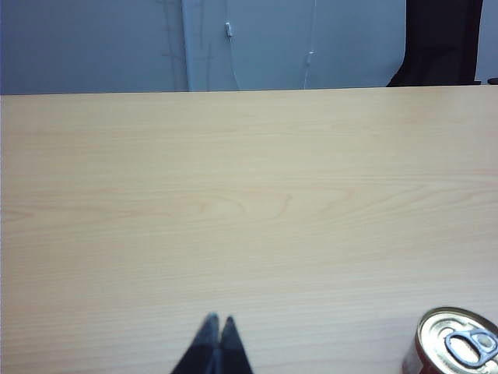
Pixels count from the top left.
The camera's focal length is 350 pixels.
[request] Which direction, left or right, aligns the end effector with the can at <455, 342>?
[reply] Right.
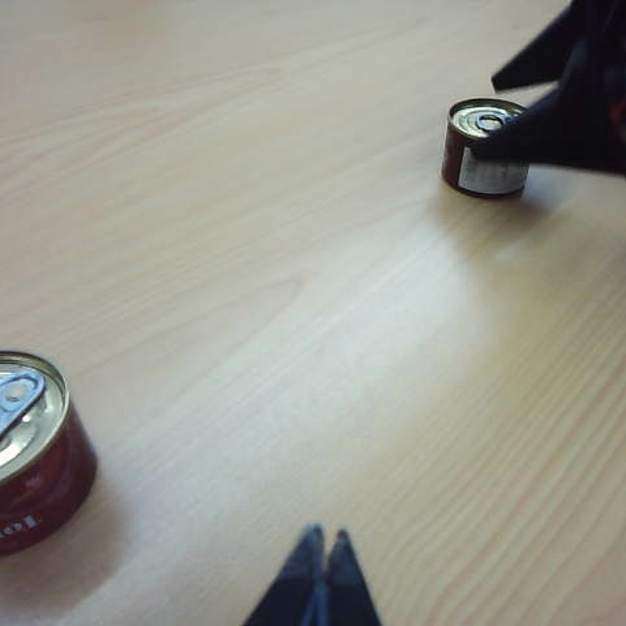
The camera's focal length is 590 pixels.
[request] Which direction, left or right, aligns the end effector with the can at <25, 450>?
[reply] Left.
